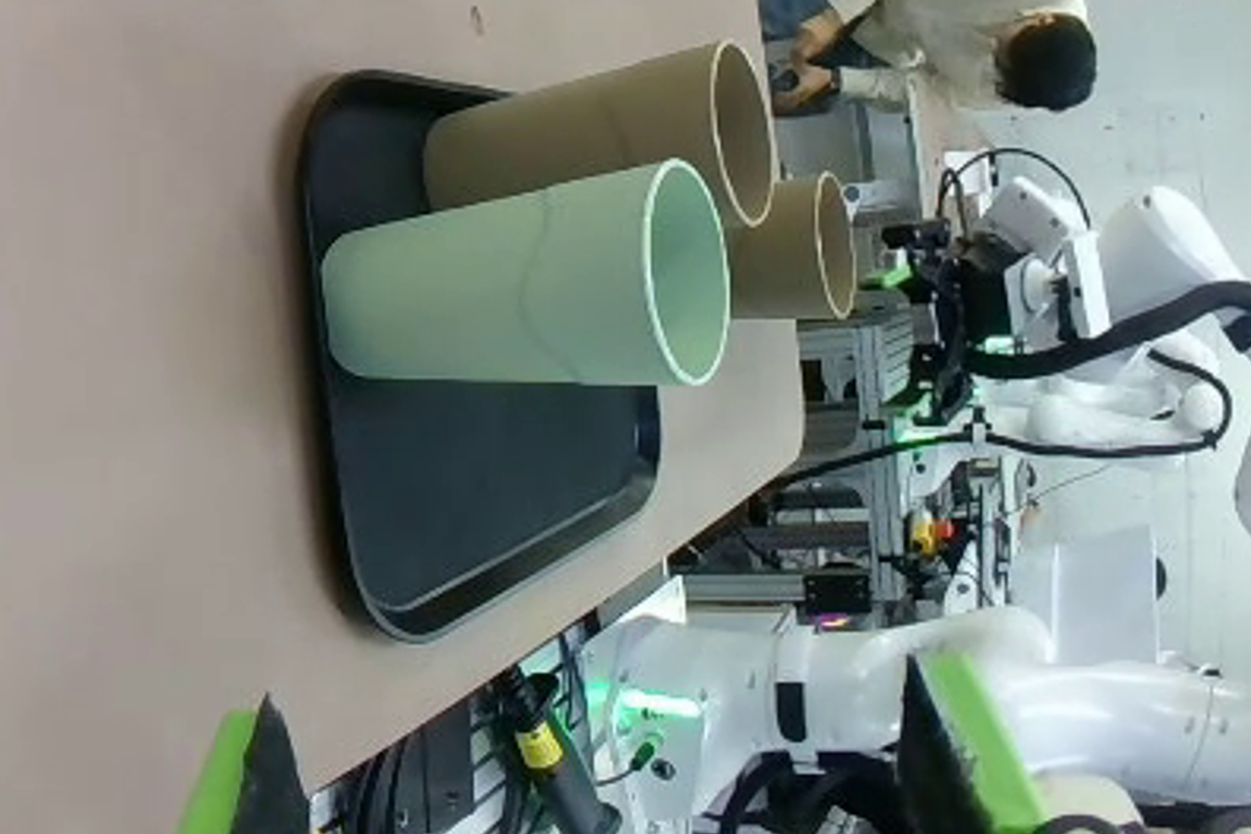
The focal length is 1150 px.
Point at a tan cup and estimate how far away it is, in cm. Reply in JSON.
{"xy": [690, 102], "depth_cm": 48.6}
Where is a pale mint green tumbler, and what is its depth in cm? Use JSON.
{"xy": [592, 282], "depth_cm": 40.8}
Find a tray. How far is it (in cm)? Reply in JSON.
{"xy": [459, 481], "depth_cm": 56.5}
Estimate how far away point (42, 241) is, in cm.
35.6
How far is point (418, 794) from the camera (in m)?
0.719
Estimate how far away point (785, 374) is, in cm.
108.8
